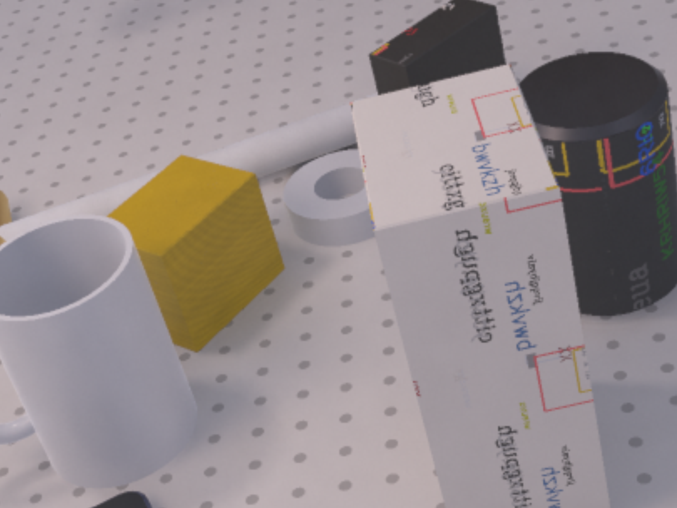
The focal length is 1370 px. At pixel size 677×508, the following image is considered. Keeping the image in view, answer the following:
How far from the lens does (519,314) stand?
498 millimetres

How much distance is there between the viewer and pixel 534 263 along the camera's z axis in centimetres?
48.5

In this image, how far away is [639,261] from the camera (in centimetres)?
64.5

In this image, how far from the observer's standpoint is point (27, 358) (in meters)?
0.606

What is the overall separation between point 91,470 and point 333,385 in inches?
4.84

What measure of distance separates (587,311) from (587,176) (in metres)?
0.081

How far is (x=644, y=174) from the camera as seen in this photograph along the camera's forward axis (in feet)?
2.034

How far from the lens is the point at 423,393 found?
1.695 feet

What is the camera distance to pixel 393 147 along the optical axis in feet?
1.670

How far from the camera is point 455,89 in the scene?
1.747 ft

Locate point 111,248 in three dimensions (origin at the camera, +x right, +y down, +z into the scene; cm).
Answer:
(-10.8, -0.3, 65.1)

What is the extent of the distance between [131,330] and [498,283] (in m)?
0.197

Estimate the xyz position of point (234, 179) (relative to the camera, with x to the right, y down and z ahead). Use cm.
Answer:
(-5.4, -3.9, 71.8)

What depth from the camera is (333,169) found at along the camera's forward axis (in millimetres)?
793

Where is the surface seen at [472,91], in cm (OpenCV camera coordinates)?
(5.2, -6.3, 52.9)
